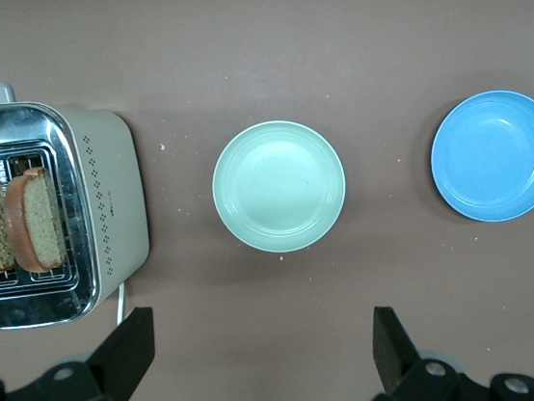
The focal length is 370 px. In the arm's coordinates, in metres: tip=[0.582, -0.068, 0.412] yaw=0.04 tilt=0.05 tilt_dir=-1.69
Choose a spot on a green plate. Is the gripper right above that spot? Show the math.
Green plate: pixel (280, 176)
Spot straight below the gripper: (283, 178)
Gap right in the image ~ -0.006 m
Gap up in the image ~ 0.002 m
Image right, in the arm's axes = (cos(yaw), sin(yaw)) = (cos(0.04), sin(0.04)) = (0.999, 0.040)
Image up, in the arm's axes = (-sin(yaw), cos(yaw)) = (-0.040, 0.999)
Move = gap right * image right + gap up * image up = -0.006 * (0.999, 0.040) + 0.002 * (-0.040, 0.999) = (-0.006, 0.002) m
Goal = tip + move = (0.582, -0.068) + (-0.006, 0.002) = (0.576, -0.066) m
Distance to move = sqrt((-0.006)**2 + 0.002**2) = 0.006 m
Lined up (within 0.02 m)? 0.006 < 0.02, so yes
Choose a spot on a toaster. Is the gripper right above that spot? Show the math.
Toaster: pixel (85, 147)
Spot straight below the gripper: (283, 178)
Gap right in the image ~ -0.223 m
Gap up in the image ~ 0.060 m
Image right, in the arm's axes = (cos(yaw), sin(yaw)) = (cos(0.04), sin(0.04)) = (0.999, 0.040)
Image up, in the arm's axes = (-sin(yaw), cos(yaw)) = (-0.040, 0.999)
Move = gap right * image right + gap up * image up = -0.223 * (0.999, 0.040) + 0.060 * (-0.040, 0.999) = (-0.225, 0.051) m
Goal = tip + move = (0.582, -0.068) + (-0.225, 0.051) = (0.357, -0.017) m
Distance to move = sqrt((-0.225)**2 + 0.051**2) = 0.231 m
Lined up (within 0.02 m)? 0.231 >= 0.02, so no
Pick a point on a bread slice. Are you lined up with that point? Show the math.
Bread slice: pixel (31, 207)
Spot straight below the gripper: (283, 178)
Gap right in the image ~ -0.248 m
Gap up in the image ~ 0.005 m, after correcting for the viewing angle (in raw pixels, the point is below the landing spot)
Image right, in the arm's axes = (cos(yaw), sin(yaw)) = (cos(0.04), sin(0.04)) = (0.999, 0.040)
Image up, in the arm's axes = (-sin(yaw), cos(yaw)) = (-0.040, 0.999)
Move = gap right * image right + gap up * image up = -0.248 * (0.999, 0.040) + 0.005 * (-0.040, 0.999) = (-0.248, -0.005) m
Goal = tip + move = (0.582, -0.068) + (-0.248, -0.005) = (0.334, -0.073) m
Distance to move = sqrt((-0.248)**2 + (-0.005)**2) = 0.248 m
Lined up (within 0.02 m)? 0.248 >= 0.02, so no
